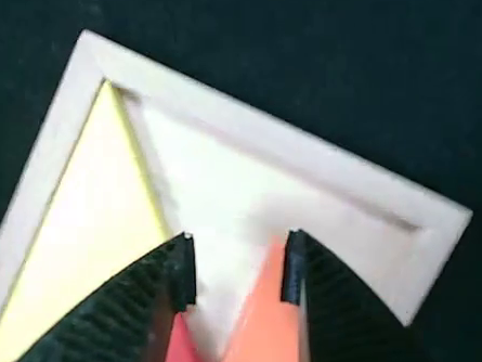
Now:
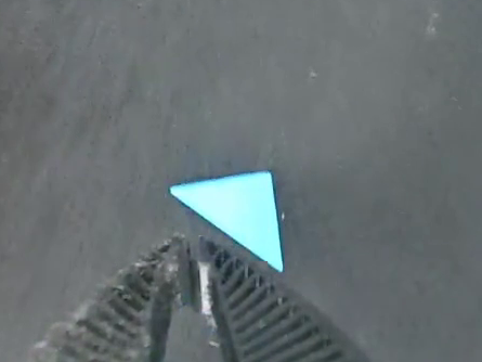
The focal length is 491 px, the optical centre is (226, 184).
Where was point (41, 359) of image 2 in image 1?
on the gripper
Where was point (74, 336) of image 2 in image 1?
on the gripper
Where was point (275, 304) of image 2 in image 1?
on the gripper
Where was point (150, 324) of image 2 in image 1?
on the gripper
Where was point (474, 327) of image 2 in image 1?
out of view
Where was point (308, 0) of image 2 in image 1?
out of view
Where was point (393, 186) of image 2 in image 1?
out of view
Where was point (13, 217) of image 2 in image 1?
out of view
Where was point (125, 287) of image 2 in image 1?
on the gripper
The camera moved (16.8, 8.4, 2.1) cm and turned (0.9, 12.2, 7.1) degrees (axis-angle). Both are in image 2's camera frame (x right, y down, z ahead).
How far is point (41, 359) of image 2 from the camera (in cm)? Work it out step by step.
Match in image 1: it moves with the camera, so can't triangulate
Depth ~ 8.7 cm
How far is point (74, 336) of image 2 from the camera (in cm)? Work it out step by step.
Match in image 1: it moves with the camera, so can't triangulate
Depth ~ 9.2 cm
